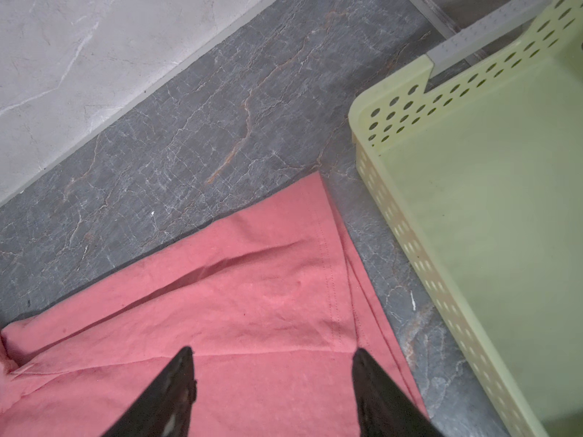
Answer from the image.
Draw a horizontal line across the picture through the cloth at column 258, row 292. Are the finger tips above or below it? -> below
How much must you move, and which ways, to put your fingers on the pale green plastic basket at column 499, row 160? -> right 19.8 cm, up 3.5 cm, forward 14.7 cm
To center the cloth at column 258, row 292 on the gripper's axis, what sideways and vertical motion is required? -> left 1.3 cm, down 9.0 cm
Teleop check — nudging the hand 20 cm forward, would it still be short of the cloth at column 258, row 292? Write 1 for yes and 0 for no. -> 0
